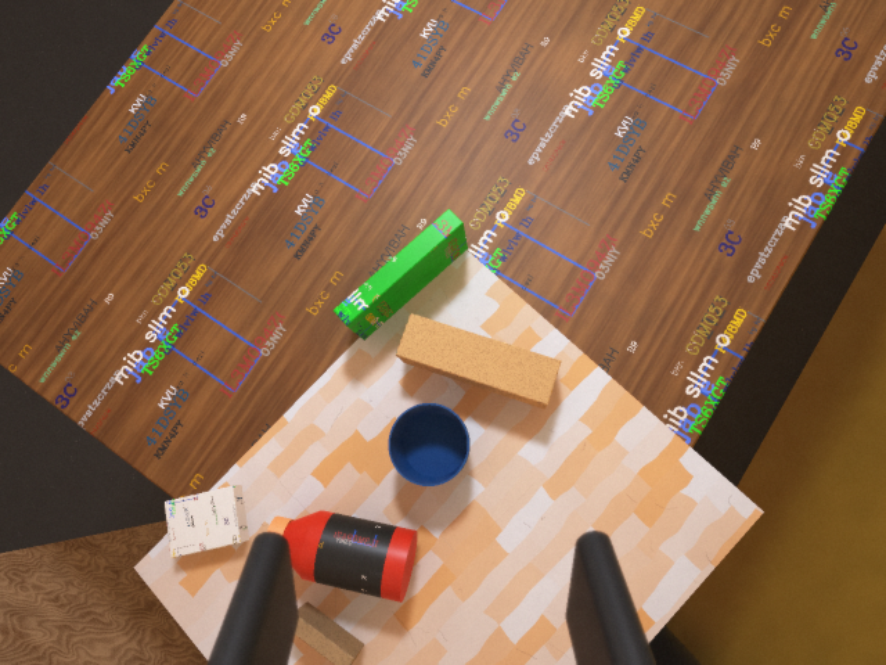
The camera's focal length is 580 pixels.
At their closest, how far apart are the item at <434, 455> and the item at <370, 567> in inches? about 1.4 inches
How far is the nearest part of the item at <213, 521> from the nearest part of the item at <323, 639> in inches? about 2.8 inches
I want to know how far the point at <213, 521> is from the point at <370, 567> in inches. about 5.8 inches
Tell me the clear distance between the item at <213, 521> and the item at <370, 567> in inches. about 1.1 inches
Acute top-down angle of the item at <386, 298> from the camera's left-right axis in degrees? about 42 degrees
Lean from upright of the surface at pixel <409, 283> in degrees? about 0 degrees
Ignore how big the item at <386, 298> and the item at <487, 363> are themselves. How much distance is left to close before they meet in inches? about 0.8 inches
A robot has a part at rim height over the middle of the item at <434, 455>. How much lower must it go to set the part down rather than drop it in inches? about 1.6 inches
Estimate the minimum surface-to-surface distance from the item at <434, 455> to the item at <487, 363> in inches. about 1.0 inches
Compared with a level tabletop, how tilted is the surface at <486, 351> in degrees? about 0 degrees
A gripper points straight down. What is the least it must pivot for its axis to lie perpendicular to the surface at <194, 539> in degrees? about 0 degrees
